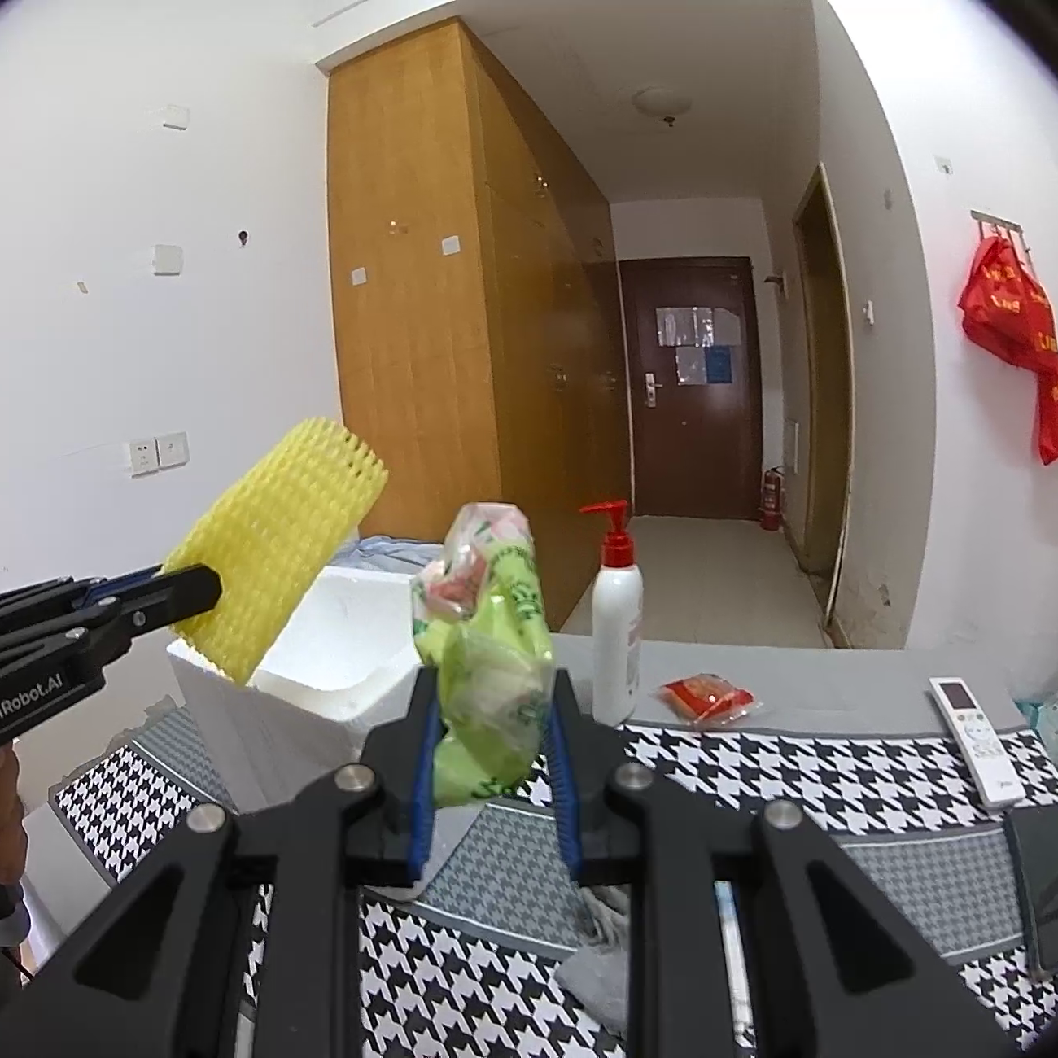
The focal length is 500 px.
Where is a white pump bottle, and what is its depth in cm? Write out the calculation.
Position in the image: (617, 619)
Endpoints: (590, 614), (642, 611)
Size in pixels = √((642 - 590)² + (614 - 611)²) = 52 px
Actual size ≈ 4.4 cm
Depth = focal length × actual size / size in pixels = 500 × 4.4 / 52 = 42.3 cm
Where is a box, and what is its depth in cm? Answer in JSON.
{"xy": [343, 644], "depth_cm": 41.9}
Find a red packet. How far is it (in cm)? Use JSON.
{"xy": [706, 696], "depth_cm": 41.2}
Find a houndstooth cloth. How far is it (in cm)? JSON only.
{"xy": [776, 782], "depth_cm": 32.0}
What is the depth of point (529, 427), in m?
1.738
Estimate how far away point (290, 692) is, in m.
0.233
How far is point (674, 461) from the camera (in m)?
3.655
